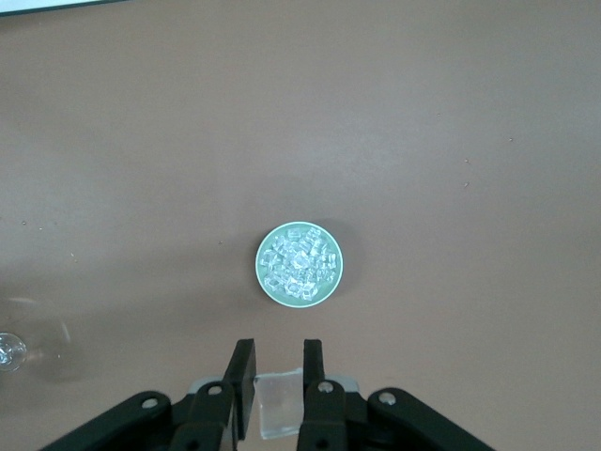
**Question:** How broad is the ice seen at 300,264? Tell me briefly.
**Answer:** Somewhere near 11.6 centimetres.

**Question:** How wide is the pale green bowl seen at 265,287, so I know how far to open the claw? Tell me briefly.
**Answer:** The pale green bowl seen at 265,287: about 13.5 centimetres.

**Question:** Estimate depth: the pale green bowl seen at 265,287. Tell me briefly.
**Answer:** Somewhere near 56.3 centimetres.

**Question:** Kindly provide the distance between the ice seen at 300,264 and the pale green bowl seen at 265,287. Tell me briefly.
**Answer:** Best guess: 6.5 centimetres.

